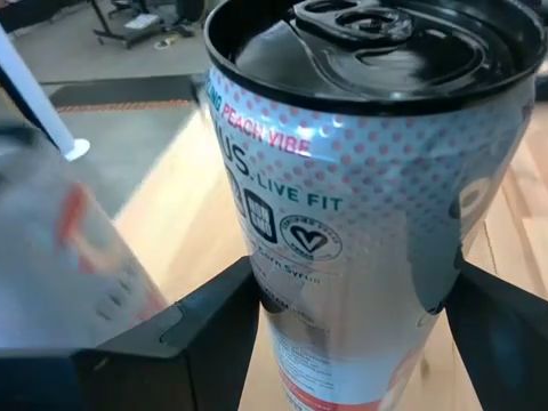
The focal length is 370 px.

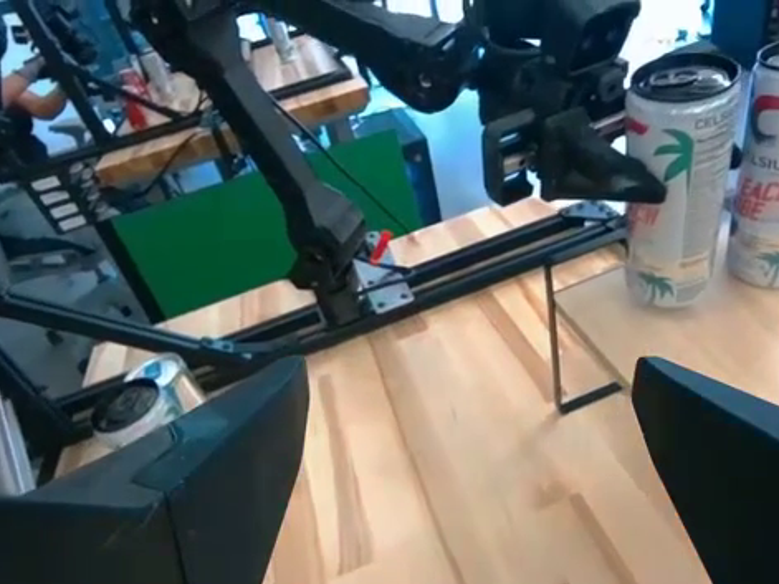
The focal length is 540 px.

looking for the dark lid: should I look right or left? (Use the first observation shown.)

Right

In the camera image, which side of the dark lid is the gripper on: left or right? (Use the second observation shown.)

Right

